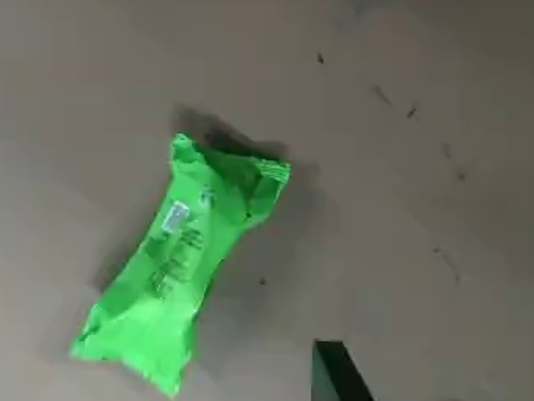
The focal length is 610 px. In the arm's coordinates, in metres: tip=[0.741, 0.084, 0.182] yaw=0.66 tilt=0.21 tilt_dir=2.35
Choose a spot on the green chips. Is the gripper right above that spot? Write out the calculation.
Green chips: at (179, 260)
Spot straight below the gripper: (171, 280)
Error right in the picture: about 0.003 m
Error up in the picture: about 0.009 m
Picture right, in the arm's axes = (cos(yaw), sin(yaw)) = (cos(0.66), sin(0.66)) = (0.790, 0.613)
Picture up, in the arm's axes = (-sin(yaw), cos(yaw)) = (-0.613, 0.790)
Move = error right * picture right + error up * picture up = 0.003 * (0.790, 0.613) + 0.009 * (-0.613, 0.790) = (-0.003, 0.009) m
Goal = tip + move = (0.741, 0.084) + (-0.003, 0.009) = (0.738, 0.093) m
Length of the move = sqrt((-0.003)^2 + 0.009^2) = 0.009 m
Lined up (within 0.02 m)? 0.009 < 0.02, so yes
